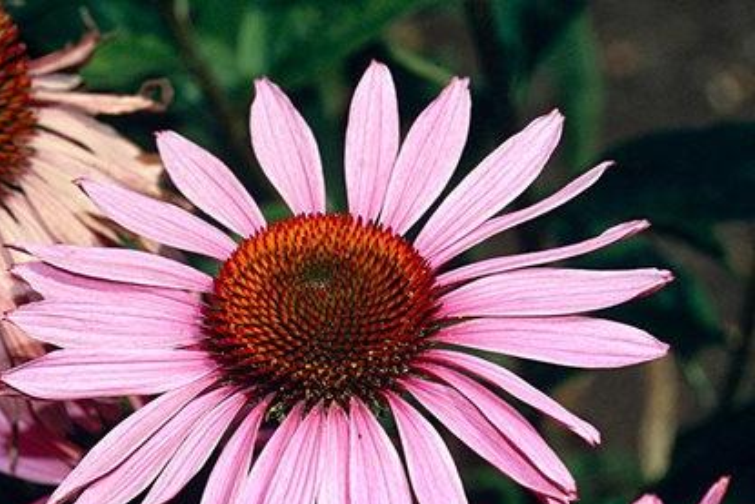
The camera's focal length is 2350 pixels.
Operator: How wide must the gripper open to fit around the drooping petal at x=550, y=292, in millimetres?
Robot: 6
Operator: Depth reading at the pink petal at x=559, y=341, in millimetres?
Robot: 319
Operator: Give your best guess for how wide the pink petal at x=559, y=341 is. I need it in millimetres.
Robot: 6
